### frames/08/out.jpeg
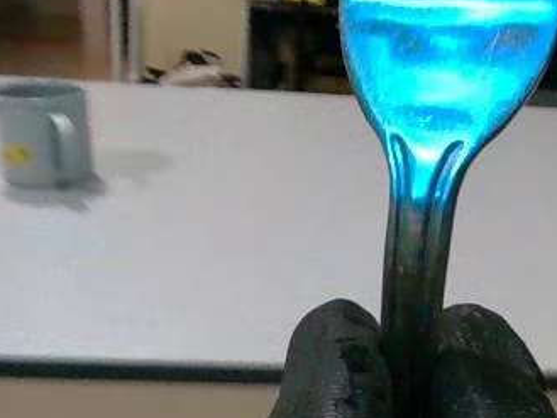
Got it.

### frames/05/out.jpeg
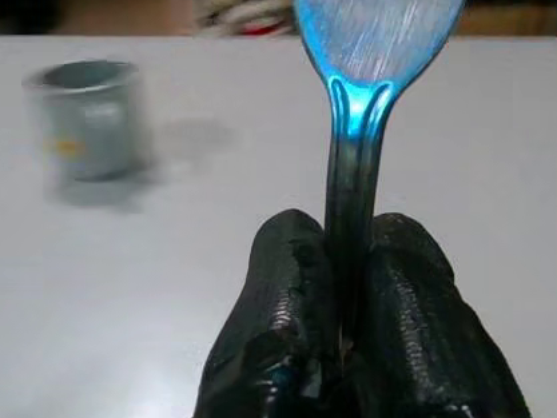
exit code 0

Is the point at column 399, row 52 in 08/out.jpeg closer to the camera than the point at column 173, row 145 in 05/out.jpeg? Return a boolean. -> True
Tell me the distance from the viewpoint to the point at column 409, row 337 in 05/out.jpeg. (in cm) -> 6.6 centimetres
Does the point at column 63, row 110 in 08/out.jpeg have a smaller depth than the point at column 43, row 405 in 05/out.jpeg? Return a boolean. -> False
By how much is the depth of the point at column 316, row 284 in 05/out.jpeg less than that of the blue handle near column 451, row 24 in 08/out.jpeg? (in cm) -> 3.0 centimetres
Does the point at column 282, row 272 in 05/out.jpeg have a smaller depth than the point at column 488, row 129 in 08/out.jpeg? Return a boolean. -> True
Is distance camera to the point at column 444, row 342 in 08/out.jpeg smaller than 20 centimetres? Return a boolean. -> True
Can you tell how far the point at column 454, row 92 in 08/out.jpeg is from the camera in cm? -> 10.1 centimetres
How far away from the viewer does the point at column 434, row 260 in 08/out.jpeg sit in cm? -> 9.0 centimetres
